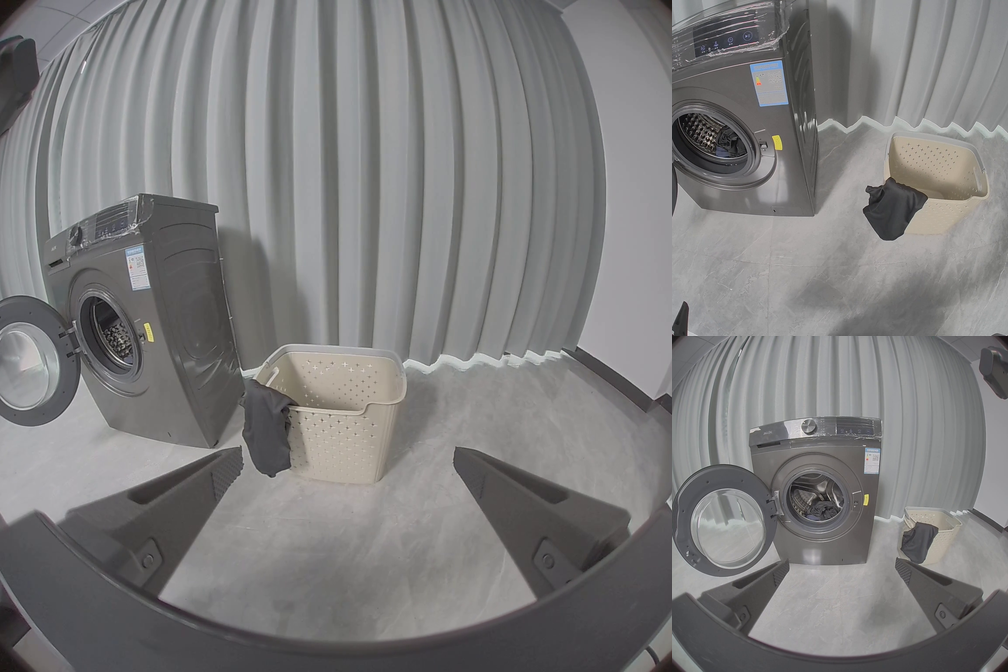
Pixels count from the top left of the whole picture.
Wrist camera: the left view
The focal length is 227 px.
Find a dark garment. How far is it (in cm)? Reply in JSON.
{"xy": [266, 426], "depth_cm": 50.3}
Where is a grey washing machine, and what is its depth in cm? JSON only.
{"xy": [150, 324], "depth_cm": 51.0}
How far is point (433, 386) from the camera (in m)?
1.11
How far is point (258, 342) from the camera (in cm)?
120.9
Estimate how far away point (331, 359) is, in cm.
74.3
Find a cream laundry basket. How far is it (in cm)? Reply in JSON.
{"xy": [343, 421], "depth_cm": 51.8}
